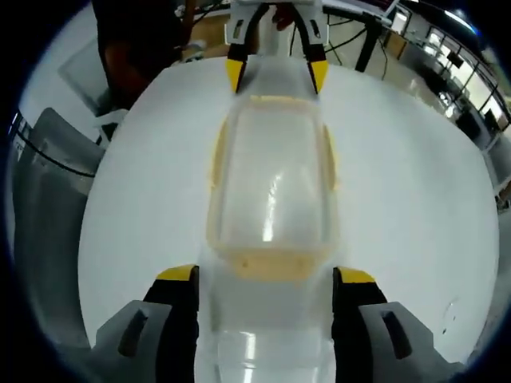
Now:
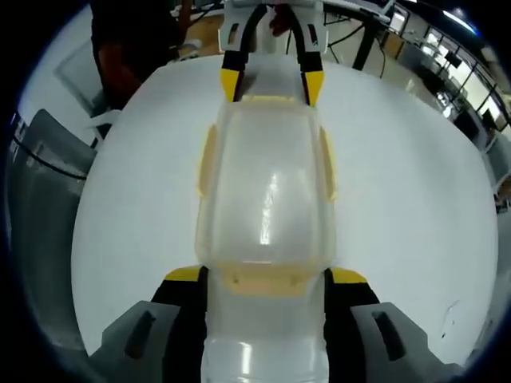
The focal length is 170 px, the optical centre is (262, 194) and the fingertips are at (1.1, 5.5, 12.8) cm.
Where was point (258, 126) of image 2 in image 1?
[265, 123]
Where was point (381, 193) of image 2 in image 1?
[381, 190]
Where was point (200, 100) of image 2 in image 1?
[208, 100]
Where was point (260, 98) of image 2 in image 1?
[267, 97]
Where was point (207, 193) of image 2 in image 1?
[219, 184]
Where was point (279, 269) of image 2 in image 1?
[286, 254]
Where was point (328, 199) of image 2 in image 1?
[331, 190]
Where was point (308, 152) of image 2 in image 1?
[311, 147]
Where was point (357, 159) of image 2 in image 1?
[358, 157]
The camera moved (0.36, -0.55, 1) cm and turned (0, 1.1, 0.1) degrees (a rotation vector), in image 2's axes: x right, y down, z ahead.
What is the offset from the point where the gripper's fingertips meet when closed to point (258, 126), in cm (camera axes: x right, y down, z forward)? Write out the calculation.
Same point in image 1: (265, 123)
Lens distortion: small
With the camera's turn undone = (265, 123) rotated by (0, -1.1, -0.1) degrees = (262, 123)
Disparity in x = 262 - 258 = 4 px, too small to triangulate
Estimated depth: about 16.3 cm
Right of the camera: about -0.4 cm
Down from the camera: about -6.9 cm
Offset = (right, down, depth) - fingertips = (-0.4, -6.9, 16.3) - (1.1, 5.5, 12.8) = (-1.5, -12.4, 3.5) cm
Would the fingertips close on that exact spot? no
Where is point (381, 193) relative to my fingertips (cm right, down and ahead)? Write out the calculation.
Same point in image 1: (381, 190)
Lens distortion: too large to triangulate
Estimated depth: about 14.2 cm
Right of the camera: about 12.1 cm
Down from the camera: about -0.1 cm
Offset = (right, down, depth) - fingertips = (12.1, -0.1, 14.2) - (1.1, 5.5, 12.8) = (11.0, -5.6, 1.4) cm
Would the fingertips close on that exact spot? no
